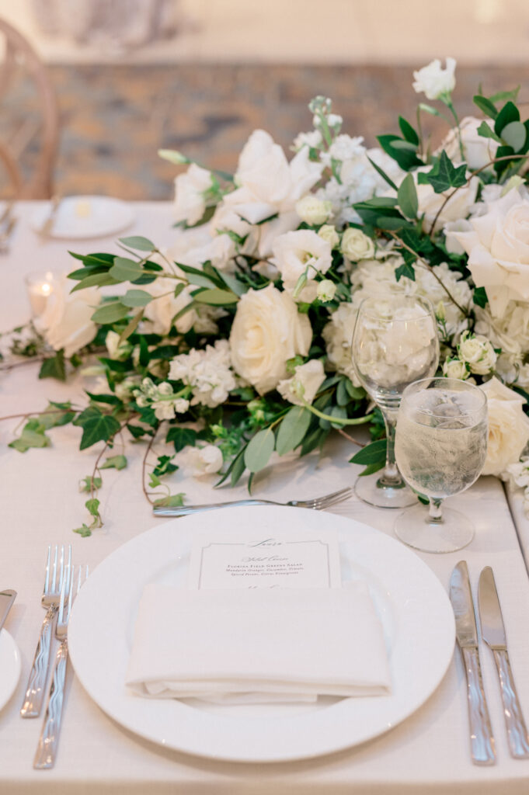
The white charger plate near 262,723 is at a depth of 925mm.
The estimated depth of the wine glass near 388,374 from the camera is 1172mm.
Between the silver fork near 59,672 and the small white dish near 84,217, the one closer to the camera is the silver fork.
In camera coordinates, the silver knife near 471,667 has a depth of 984mm.
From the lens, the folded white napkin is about 966mm away.
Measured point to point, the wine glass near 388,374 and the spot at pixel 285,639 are 308mm apart.
